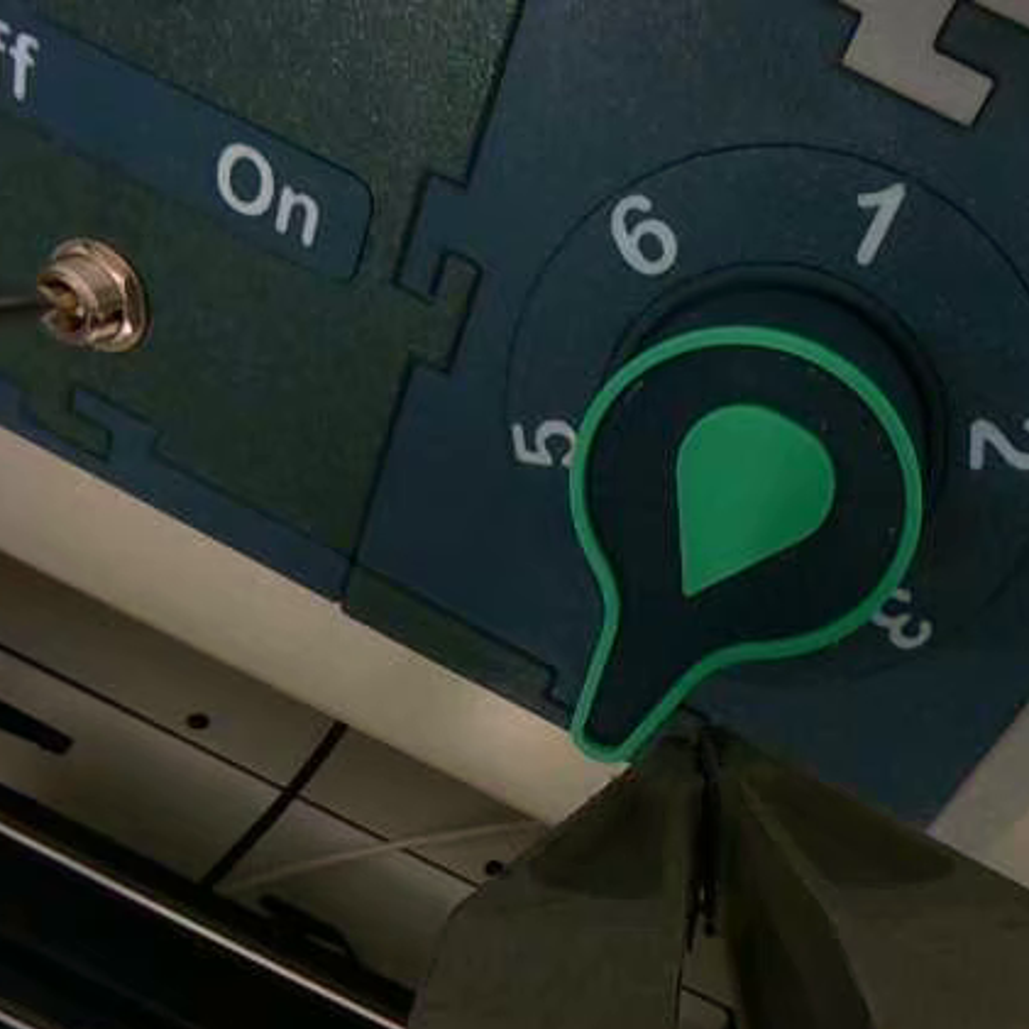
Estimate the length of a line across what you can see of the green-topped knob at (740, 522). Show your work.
True size ≈ 4.1 cm
Edge pixels: (575, 524), (923, 520)
Apparent size = √((923 − 575)² + (524 − 520)²) = 348 px
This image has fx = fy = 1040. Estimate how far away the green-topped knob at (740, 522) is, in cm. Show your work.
Distance from the camera = focal length × true size ÷ apparent size = 1040 × 4.1 ÷ 348 = 12.3 cm
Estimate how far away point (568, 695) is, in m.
0.17
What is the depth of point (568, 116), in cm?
12.6
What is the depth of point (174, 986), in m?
0.33
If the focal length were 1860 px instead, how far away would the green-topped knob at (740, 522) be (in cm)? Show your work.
Distance from the camera = focal length × true size ÷ apparent size = 1860 × 4.1 ÷ 348 = 21.9 cm
